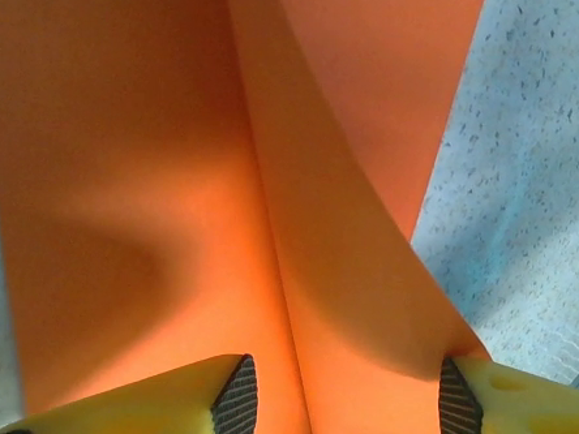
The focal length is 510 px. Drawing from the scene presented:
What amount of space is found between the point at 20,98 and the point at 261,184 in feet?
0.149

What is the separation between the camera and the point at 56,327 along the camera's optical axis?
0.089 metres

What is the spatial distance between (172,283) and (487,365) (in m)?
0.059

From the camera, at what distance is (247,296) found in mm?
115

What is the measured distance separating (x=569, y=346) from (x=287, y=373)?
0.342 meters

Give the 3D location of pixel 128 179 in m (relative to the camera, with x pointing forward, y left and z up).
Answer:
(0.085, 0.026, 0.006)

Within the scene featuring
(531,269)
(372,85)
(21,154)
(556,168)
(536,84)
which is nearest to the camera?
(21,154)

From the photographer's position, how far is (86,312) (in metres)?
0.091

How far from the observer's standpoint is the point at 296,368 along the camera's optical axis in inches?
5.44

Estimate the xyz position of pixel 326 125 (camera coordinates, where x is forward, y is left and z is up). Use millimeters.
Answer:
(81, -6, 15)

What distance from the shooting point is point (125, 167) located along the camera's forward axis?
3.29 inches

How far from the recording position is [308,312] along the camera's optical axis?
0.352 ft

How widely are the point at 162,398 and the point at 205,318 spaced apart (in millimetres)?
35

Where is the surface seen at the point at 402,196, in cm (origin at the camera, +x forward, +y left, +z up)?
(13.8, -3.1, 0.6)

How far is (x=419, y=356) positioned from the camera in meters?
0.096

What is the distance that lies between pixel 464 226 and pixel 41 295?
5.23 inches

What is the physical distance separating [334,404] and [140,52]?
0.307ft

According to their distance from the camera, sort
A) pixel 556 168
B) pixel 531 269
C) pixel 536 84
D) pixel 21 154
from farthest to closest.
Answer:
pixel 531 269, pixel 556 168, pixel 536 84, pixel 21 154

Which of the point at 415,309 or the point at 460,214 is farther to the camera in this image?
the point at 460,214

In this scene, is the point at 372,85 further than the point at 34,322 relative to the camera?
Yes

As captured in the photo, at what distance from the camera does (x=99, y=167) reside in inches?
3.19

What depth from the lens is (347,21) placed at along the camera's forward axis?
3.88 inches

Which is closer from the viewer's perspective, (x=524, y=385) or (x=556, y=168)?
(x=524, y=385)
